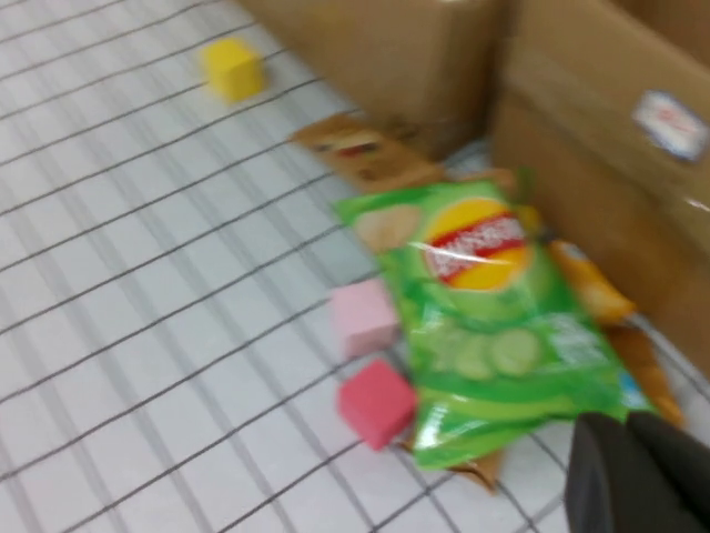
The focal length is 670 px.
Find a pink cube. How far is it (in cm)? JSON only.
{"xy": [363, 317], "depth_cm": 43.1}
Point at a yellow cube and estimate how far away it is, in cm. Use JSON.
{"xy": [234, 69], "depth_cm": 53.9}
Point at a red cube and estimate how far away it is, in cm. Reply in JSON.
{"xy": [377, 403], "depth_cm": 40.0}
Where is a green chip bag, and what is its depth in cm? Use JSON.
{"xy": [488, 312], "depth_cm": 38.3}
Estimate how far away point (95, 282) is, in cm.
47.0
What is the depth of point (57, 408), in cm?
42.3
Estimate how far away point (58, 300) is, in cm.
46.1
